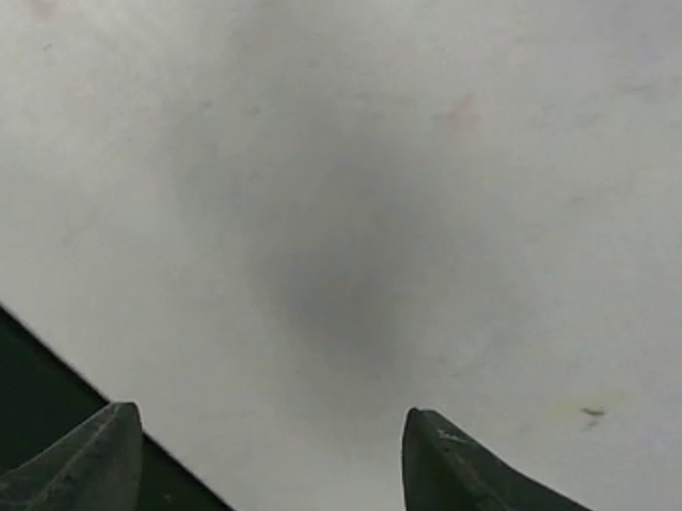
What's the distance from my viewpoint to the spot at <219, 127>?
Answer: About 19.4 cm
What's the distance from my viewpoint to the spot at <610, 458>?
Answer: About 24.2 cm
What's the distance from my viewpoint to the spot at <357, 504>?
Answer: About 24.3 cm
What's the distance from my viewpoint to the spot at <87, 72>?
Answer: About 18.6 cm
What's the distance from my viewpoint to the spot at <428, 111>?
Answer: About 19.6 cm
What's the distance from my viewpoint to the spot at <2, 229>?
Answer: About 20.0 cm
